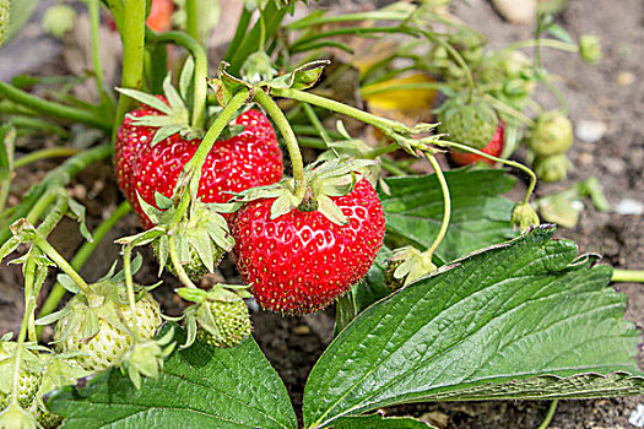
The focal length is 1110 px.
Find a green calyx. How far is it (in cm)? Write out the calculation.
Location: (314, 189)
Edges: (228, 210), (377, 163)
Apparent span = sqrt((377 - 228)**2 + (210 - 163)**2) = 156 px
Actual span ~ 3.2 cm
Depth = focal length * actual span / apparent span = 1110 * 3.2 / 156 = 22.8 cm
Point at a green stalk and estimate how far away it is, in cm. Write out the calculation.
Location: (206, 150)
Edges: (171, 250), (244, 87)
Apparent span = sqrt((244 - 171)**2 + (250 - 87)**2) = 179 px
Actual span ~ 3.5 cm
Depth = focal length * actual span / apparent span = 1110 * 3.5 / 179 = 21.7 cm
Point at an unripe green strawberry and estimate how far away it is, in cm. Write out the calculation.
Location: (104, 327)
Edges: (55, 343), (158, 308)
Apparent span = sqrt((158 - 55)**2 + (343 - 308)**2) = 109 px
Actual span ~ 2.3 cm
Depth = focal length * actual span / apparent span = 1110 * 2.3 / 109 = 23.4 cm
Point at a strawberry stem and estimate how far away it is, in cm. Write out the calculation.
Location: (82, 259)
Edges: (37, 331), (125, 201)
Apparent span = sqrt((125 - 37)**2 + (331 - 201)**2) = 157 px
Actual span ~ 4.0 cm
Depth = focal length * actual span / apparent span = 1110 * 4.0 / 157 = 28.3 cm
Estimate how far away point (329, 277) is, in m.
0.23
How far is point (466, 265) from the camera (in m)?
0.24
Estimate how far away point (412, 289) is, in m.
0.24
